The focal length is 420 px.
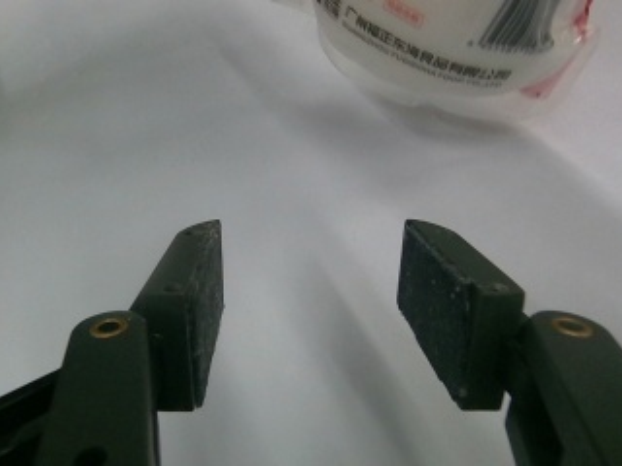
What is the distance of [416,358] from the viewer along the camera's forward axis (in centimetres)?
13.9

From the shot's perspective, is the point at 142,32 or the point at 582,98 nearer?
the point at 582,98

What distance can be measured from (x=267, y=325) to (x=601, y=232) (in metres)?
0.122

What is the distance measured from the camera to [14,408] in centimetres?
5.7

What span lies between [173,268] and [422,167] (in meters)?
0.127

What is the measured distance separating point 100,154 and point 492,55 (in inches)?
7.10

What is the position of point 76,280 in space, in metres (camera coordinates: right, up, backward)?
(-0.100, -0.020, -0.172)

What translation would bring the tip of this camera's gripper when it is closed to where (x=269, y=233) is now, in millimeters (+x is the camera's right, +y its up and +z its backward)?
(-17, 6, -58)

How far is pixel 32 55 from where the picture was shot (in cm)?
26.2

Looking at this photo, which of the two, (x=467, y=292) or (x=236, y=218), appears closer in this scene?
(x=467, y=292)

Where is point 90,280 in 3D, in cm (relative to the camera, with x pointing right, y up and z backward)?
(-9.3, -2.0, -17.1)

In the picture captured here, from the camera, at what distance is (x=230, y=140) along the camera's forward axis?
0.200 metres

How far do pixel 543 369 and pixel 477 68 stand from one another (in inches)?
4.47

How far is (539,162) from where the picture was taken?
0.567ft

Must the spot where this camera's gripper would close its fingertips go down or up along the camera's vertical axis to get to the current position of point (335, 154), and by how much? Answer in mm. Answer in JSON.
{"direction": "up", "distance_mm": 41}

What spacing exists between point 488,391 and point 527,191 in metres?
0.116

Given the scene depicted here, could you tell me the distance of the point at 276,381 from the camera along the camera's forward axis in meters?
0.140

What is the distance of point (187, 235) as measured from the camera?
9.4cm

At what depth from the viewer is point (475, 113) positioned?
0.622 ft

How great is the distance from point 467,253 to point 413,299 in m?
0.016

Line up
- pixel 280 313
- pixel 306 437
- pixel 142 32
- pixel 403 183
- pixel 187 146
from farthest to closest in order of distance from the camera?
pixel 142 32
pixel 187 146
pixel 403 183
pixel 280 313
pixel 306 437

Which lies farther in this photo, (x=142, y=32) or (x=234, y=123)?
(x=142, y=32)

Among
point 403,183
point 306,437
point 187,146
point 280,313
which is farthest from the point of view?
point 187,146

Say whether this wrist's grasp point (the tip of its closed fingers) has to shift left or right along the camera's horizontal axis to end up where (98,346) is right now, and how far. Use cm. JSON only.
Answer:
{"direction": "left", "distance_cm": 3.2}

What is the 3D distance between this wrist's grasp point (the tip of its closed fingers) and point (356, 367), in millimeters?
49

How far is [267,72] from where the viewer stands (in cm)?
22.1

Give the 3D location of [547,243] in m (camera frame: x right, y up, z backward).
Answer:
(0.083, -0.004, -0.155)
